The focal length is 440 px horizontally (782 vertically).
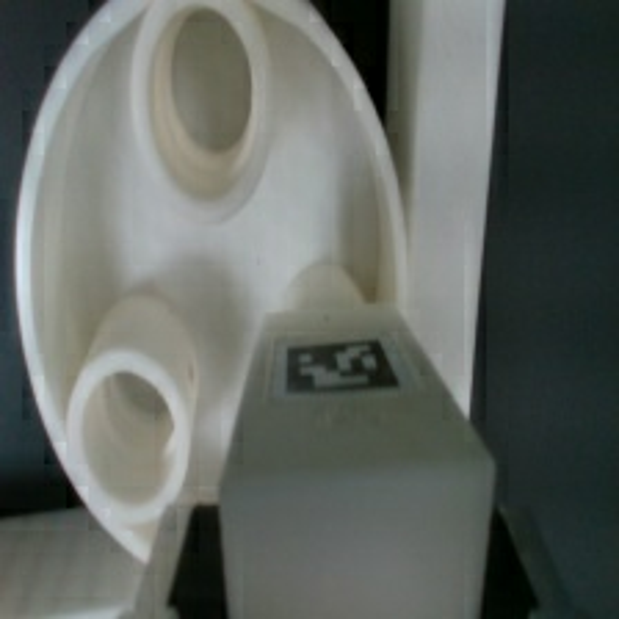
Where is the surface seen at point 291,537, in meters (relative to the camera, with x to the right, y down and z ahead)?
(-0.003, 0.019, 0.064)

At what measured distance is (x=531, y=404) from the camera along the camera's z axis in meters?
0.172

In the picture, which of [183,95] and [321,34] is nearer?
[321,34]

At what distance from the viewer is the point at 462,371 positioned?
129 millimetres

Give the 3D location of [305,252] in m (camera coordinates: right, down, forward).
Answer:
(-0.003, -0.009, 0.139)

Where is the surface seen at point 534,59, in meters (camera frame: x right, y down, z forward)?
(0.071, -0.044, 0.141)

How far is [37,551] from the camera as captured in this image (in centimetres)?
14.9

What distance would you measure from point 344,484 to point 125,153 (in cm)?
9.4

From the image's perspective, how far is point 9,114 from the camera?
0.127 meters

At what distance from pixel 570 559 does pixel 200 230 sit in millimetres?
177

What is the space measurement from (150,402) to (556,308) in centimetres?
14.7

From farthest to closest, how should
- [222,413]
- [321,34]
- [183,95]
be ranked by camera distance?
[222,413], [183,95], [321,34]

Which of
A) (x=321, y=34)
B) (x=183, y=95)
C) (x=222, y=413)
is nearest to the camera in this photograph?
(x=321, y=34)

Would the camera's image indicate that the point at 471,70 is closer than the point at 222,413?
Yes

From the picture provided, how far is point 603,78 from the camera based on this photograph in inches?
5.69

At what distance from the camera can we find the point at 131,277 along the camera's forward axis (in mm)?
135

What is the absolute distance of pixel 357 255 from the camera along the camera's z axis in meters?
0.138

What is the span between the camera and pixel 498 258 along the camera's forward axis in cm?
15.6

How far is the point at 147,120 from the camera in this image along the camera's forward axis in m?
0.122

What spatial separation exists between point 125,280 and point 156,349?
1.8 centimetres

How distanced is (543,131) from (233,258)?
105mm

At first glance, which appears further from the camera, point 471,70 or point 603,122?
point 603,122

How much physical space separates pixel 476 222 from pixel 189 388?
0.288ft
